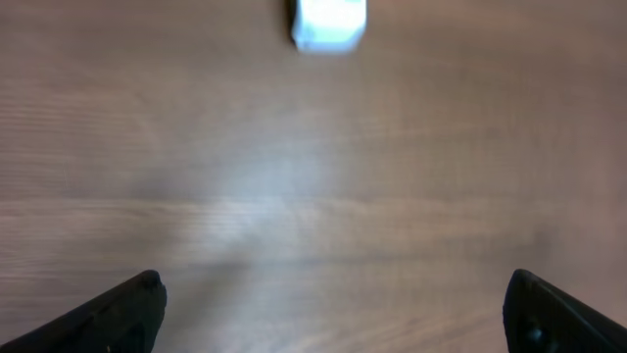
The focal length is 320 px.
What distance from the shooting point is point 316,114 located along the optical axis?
0.43 m

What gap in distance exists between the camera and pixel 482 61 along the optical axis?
0.54 meters

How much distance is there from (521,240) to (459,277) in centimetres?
13.9

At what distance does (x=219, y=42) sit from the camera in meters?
0.40

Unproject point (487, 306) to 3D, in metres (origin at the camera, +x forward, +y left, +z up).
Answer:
(0.470, -0.257, -0.192)

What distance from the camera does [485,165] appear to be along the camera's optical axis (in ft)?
1.68

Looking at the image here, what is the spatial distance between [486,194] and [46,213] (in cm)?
57.2

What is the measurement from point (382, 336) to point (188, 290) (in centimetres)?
24.9

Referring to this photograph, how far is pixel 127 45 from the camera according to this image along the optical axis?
36.6 cm

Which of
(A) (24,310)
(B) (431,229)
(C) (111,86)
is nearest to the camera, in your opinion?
(A) (24,310)

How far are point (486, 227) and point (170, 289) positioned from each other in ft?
1.48

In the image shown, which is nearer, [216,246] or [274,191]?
[216,246]

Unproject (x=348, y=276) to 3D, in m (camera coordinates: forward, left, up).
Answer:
(0.409, -0.043, -0.126)

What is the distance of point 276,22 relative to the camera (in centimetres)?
43.1

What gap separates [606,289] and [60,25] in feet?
2.95

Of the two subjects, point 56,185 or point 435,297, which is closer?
point 56,185

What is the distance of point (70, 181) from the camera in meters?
0.33

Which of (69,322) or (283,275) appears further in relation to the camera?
(283,275)

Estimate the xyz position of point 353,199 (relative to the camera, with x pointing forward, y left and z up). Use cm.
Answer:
(42.7, -5.1, -2.9)

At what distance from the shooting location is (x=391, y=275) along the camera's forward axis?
0.43m

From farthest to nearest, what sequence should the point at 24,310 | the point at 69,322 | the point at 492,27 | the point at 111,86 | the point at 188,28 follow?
the point at 492,27 > the point at 188,28 > the point at 111,86 > the point at 24,310 > the point at 69,322

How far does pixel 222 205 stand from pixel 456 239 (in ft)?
1.11

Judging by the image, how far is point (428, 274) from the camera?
0.45 metres
